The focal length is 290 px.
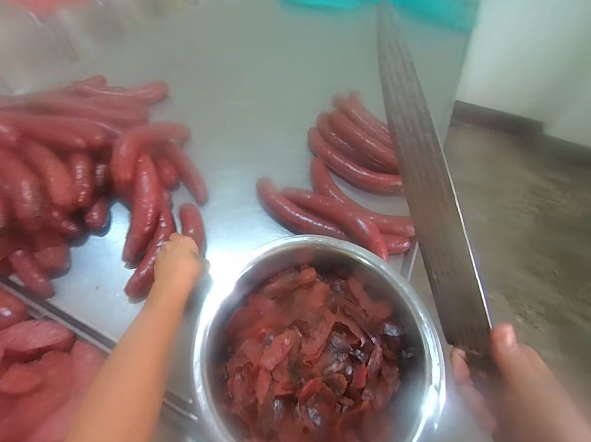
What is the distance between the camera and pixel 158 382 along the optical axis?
295 millimetres

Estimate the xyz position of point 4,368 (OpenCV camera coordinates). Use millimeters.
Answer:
(-359, 182, 354)

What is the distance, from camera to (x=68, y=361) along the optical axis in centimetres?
39.4

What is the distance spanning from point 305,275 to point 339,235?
12.3 cm

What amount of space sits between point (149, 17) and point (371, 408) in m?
2.66

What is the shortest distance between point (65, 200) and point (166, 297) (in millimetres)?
286

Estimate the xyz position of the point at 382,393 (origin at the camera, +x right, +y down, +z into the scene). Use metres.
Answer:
(0.104, 0.206, 0.341)

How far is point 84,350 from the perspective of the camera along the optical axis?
0.41 metres

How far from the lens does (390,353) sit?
391 millimetres

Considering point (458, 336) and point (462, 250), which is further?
point (458, 336)

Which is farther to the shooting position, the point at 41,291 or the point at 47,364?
the point at 41,291

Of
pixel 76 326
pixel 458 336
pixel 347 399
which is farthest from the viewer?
pixel 76 326

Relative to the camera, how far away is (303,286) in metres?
0.43

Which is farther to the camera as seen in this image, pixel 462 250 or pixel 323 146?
pixel 323 146

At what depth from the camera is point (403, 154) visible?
22.9 cm

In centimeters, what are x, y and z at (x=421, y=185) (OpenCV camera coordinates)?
(10.0, -2.8, 22.8)

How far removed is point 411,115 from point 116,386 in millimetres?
340

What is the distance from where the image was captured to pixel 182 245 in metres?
0.43

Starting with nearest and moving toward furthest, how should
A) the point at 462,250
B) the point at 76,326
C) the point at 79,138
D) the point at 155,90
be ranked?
the point at 462,250 → the point at 76,326 → the point at 79,138 → the point at 155,90

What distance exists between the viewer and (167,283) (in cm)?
36.4

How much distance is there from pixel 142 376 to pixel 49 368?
0.20 meters

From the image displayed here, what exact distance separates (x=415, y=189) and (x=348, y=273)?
26.3 centimetres

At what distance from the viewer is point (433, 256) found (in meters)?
0.24
